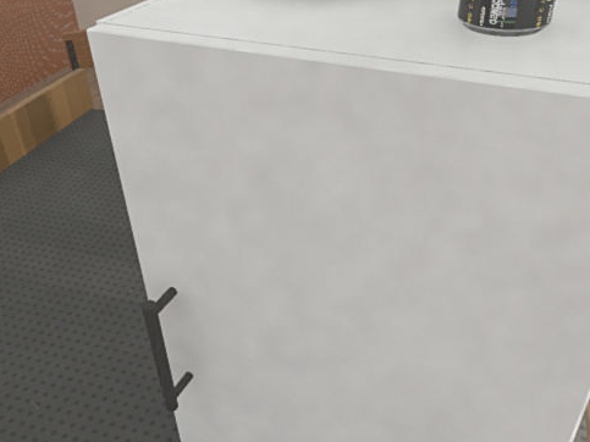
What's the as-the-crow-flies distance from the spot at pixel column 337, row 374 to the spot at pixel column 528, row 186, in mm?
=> Roughly 214 millimetres.
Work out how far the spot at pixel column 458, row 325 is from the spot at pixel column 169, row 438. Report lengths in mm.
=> I get 476 millimetres.
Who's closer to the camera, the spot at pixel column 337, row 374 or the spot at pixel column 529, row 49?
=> Pretty sure it's the spot at pixel column 529, row 49.
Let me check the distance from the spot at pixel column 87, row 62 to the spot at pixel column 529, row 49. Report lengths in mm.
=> Just about 2460 millimetres.
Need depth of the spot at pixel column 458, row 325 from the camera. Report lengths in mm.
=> Approximately 369 millimetres.
